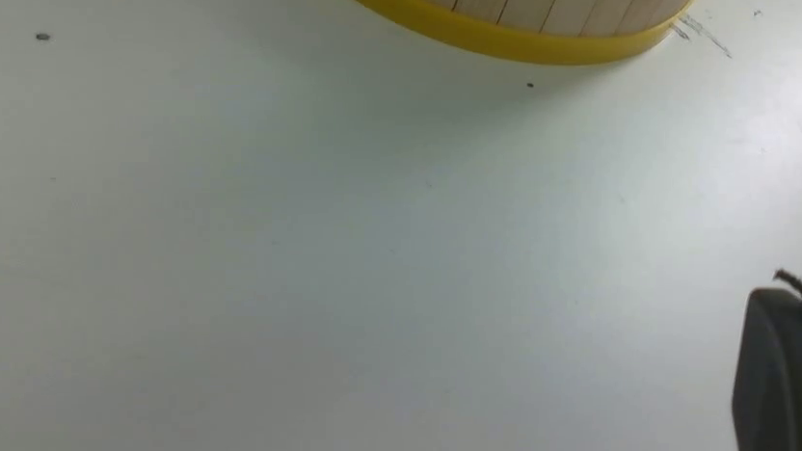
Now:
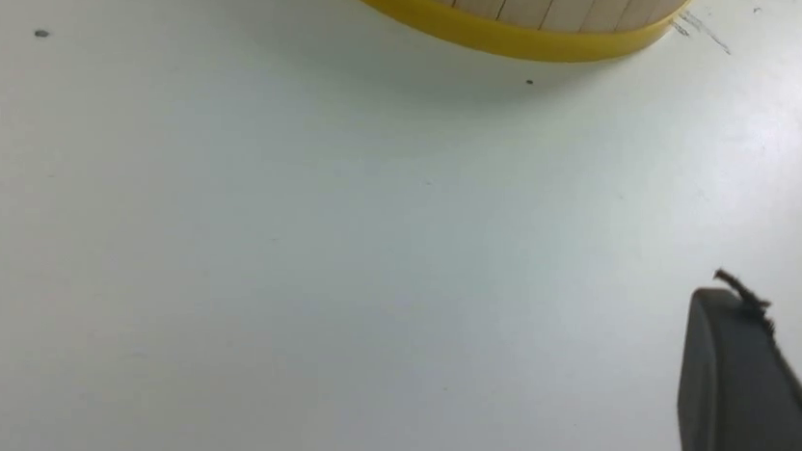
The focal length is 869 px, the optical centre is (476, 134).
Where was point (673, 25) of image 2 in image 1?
[673, 28]
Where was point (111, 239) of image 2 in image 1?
[112, 242]
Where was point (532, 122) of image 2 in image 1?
[533, 126]
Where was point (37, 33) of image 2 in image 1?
[37, 36]
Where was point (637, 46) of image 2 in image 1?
[637, 50]
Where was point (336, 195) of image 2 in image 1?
[337, 198]
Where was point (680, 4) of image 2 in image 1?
[680, 7]
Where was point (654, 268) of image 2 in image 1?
[656, 271]
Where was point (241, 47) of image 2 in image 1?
[242, 51]
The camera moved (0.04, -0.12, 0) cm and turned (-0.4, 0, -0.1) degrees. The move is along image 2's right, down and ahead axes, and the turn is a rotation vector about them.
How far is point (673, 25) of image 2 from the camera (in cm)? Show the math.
Same point in image 1: (673, 28)
Lens distortion: small
With the camera's turn undone = (673, 28) rotated by (0.4, 0, 0.1) degrees = (673, 22)
Shift in y = 22 − 25 = -3 px, too small to triangulate
Estimated depth ≈ 41.5 cm
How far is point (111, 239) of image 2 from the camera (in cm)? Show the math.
Same point in image 1: (112, 242)
Lens distortion: small
With the camera's turn undone = (112, 242) rotated by (0.4, 0, 0.1) degrees = (112, 235)
Shift in y = 235 − 239 = -4 px, too small to triangulate
Estimated depth ≈ 25.0 cm
